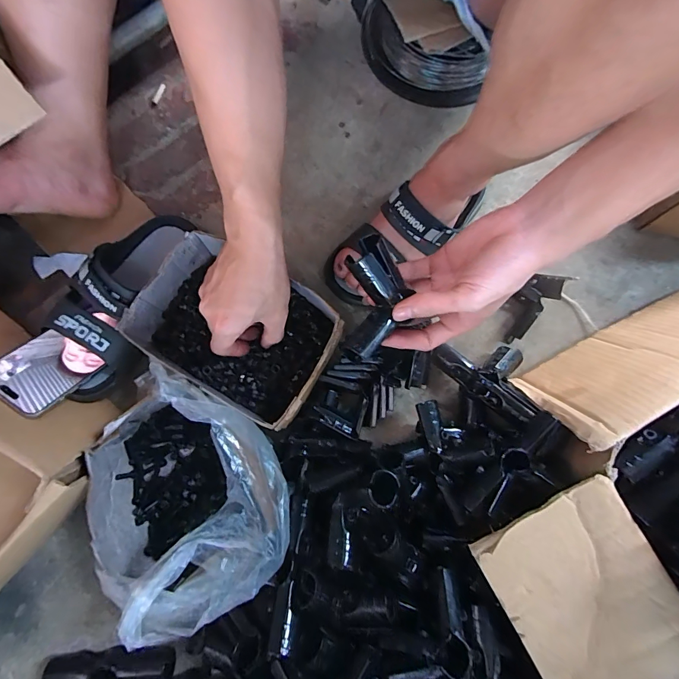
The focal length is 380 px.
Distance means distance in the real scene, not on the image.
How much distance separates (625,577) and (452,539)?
0.457ft

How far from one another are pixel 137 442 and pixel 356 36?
25.95 inches

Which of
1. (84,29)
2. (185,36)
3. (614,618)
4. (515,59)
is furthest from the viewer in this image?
(84,29)

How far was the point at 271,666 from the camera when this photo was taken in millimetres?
334

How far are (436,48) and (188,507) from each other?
61.3 cm

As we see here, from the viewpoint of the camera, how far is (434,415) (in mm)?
411

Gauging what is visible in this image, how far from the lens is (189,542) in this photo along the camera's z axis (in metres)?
0.337

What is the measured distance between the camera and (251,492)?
0.334 m

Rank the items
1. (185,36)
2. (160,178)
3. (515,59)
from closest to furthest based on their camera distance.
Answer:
(515,59) → (185,36) → (160,178)

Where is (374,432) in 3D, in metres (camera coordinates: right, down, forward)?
(0.043, 0.116, 0.471)

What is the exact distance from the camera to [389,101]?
55.3cm

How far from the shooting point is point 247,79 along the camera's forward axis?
0.950 ft

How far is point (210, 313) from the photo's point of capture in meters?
0.364

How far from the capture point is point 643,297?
497mm

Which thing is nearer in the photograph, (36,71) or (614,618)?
(614,618)

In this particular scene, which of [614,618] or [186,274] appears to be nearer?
[614,618]

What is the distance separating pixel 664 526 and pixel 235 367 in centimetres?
41.9

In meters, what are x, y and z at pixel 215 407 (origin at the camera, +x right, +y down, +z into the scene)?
(-0.123, 0.067, 0.374)

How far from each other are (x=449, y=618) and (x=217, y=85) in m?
0.486

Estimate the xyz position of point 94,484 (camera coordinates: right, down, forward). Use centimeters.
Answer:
(-25.2, 14.9, 38.7)

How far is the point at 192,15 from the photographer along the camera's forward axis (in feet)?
0.874

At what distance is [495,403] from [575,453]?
0.087 metres

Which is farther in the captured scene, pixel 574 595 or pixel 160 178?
pixel 160 178
